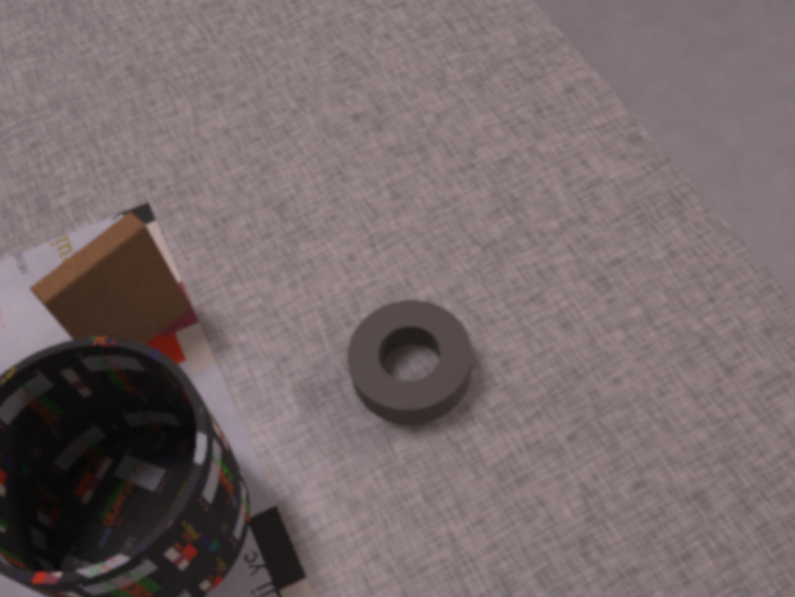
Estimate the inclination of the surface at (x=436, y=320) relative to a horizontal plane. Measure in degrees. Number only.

0

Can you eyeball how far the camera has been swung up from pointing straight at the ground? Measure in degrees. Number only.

33

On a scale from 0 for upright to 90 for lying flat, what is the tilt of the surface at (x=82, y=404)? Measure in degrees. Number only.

2

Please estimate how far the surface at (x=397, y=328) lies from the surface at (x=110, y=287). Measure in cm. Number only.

14.4

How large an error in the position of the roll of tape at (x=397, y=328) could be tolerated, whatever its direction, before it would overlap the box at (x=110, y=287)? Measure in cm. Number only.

9.9

